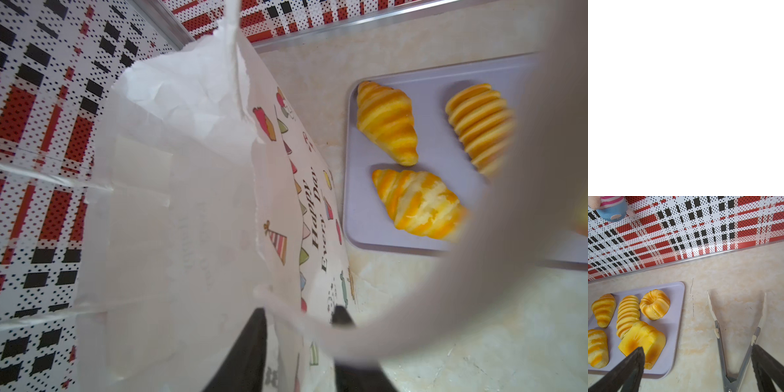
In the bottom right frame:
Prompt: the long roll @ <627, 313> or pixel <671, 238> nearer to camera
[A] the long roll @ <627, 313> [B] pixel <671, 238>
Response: A

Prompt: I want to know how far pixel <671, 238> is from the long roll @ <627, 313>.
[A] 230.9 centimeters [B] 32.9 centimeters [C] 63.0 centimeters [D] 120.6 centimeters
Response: B

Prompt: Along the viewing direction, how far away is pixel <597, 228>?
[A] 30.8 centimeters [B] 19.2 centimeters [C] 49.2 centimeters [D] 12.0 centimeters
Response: C

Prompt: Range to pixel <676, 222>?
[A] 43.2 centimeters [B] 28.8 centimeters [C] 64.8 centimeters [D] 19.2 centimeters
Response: A

